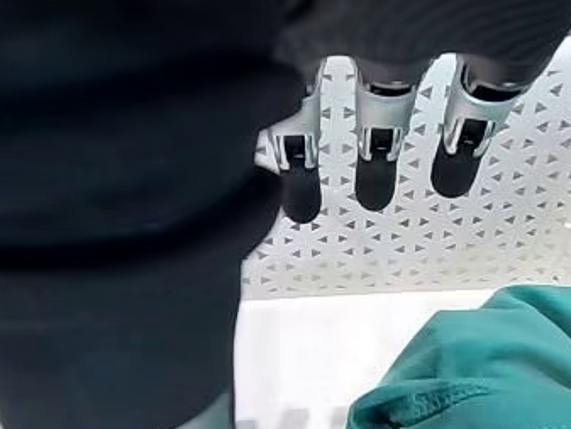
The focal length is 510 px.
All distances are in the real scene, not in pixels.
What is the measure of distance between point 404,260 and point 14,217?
228 mm

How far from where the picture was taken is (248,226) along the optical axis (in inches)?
2.43

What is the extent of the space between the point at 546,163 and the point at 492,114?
0.137 m

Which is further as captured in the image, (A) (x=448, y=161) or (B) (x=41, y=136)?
(A) (x=448, y=161)

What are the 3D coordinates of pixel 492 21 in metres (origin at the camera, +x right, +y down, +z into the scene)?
(0.028, -0.027, 0.069)

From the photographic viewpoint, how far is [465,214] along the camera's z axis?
0.814 feet

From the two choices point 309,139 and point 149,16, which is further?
point 309,139

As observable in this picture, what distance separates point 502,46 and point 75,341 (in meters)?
0.069

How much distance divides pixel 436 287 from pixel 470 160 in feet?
0.466

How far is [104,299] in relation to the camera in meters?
0.054

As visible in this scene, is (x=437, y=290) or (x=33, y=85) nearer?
(x=33, y=85)

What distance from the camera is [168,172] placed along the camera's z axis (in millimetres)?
54

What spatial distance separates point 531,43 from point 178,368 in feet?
0.224

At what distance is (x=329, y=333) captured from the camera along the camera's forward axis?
0.848 ft

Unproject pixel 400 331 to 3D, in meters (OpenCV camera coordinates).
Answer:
(0.060, 0.061, 0.257)

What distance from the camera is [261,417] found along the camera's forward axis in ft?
0.751

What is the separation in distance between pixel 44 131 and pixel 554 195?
0.795 feet

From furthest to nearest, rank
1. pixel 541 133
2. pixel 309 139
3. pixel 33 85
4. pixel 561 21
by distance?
pixel 541 133 > pixel 309 139 > pixel 561 21 > pixel 33 85

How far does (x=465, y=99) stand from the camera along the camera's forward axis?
11.2 centimetres

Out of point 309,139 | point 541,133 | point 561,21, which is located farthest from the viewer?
point 541,133

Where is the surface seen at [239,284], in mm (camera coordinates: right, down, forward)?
(-6, 9, 67)

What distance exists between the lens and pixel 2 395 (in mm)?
62

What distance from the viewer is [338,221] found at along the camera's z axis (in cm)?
24.9
